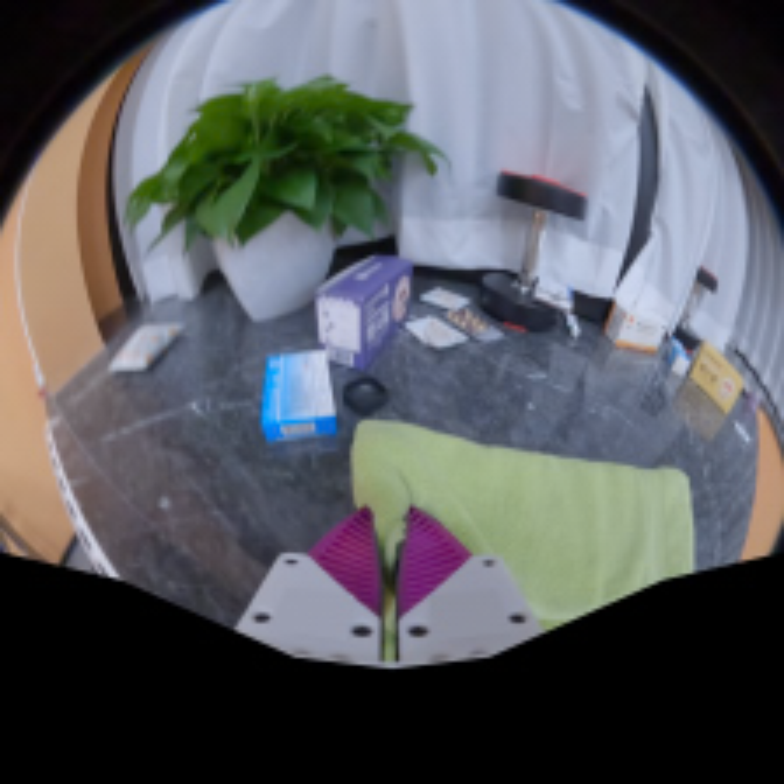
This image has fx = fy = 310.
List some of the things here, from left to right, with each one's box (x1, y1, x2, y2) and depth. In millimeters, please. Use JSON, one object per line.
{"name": "white packet", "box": [108, 322, 182, 374], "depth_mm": 368}
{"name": "blue box", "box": [262, 350, 336, 441], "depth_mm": 298}
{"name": "purple box", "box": [315, 256, 413, 371], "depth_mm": 336}
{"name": "small black dish", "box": [343, 378, 388, 416], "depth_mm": 337}
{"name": "white packet", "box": [406, 315, 469, 350], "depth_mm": 454}
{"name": "white packet", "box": [420, 287, 469, 312], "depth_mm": 552}
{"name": "pill blister pack", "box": [448, 308, 504, 343], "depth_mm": 496}
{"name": "black lamp", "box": [480, 172, 588, 332], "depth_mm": 479}
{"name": "white packet", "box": [536, 280, 574, 312], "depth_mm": 452}

